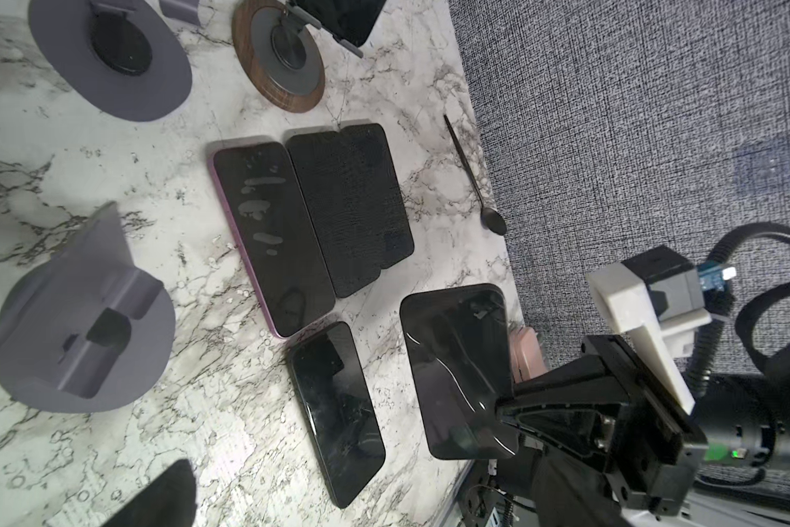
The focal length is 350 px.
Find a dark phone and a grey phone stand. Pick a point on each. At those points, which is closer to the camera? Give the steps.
Dark phone: pixel (323, 359), depth ≈ 30.8 cm
Grey phone stand: pixel (74, 303), depth ≈ 12.6 cm
Compare the depths: 12.6 < 30.8
Closer to the camera: grey phone stand
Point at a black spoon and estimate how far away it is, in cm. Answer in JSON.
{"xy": [492, 221], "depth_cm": 58.4}
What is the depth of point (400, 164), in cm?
43.5
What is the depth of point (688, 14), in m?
0.47
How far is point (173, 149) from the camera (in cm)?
24.5
